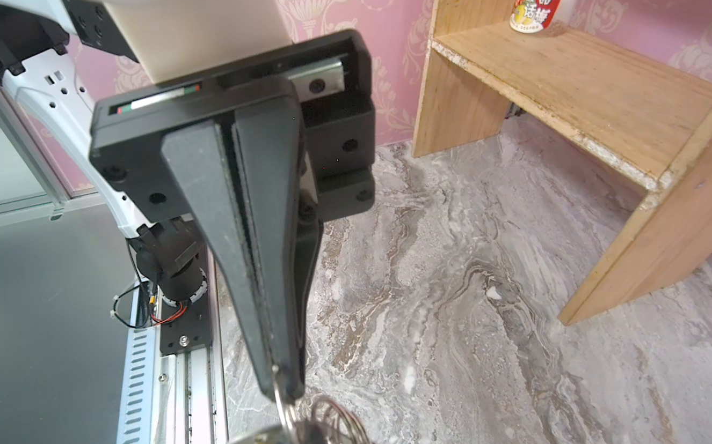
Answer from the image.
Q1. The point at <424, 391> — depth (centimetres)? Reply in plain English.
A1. The point at <424, 391> sits about 44.5 centimeters away.

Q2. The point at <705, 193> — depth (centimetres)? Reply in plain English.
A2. The point at <705, 193> sits about 40.4 centimeters away.

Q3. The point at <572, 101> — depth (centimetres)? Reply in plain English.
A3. The point at <572, 101> sits about 47.5 centimeters away.

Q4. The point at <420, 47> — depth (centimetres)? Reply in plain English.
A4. The point at <420, 47> sits about 75.9 centimeters away.

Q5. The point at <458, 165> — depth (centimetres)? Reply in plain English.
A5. The point at <458, 165> sits about 75.2 centimeters away.

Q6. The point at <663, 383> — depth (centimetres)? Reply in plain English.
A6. The point at <663, 383> sits about 47.2 centimeters away.

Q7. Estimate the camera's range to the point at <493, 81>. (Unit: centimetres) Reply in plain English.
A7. That's 52.6 centimeters.

